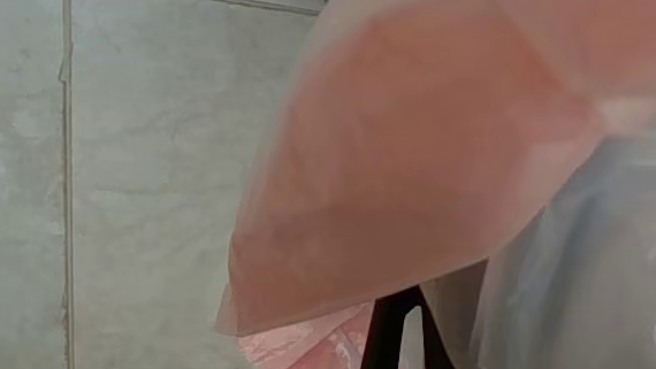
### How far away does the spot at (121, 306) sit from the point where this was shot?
About 16.3 inches.

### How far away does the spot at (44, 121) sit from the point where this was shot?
About 14.2 inches.

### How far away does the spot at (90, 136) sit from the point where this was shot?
About 14.5 inches.

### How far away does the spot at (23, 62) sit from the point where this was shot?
About 13.7 inches.

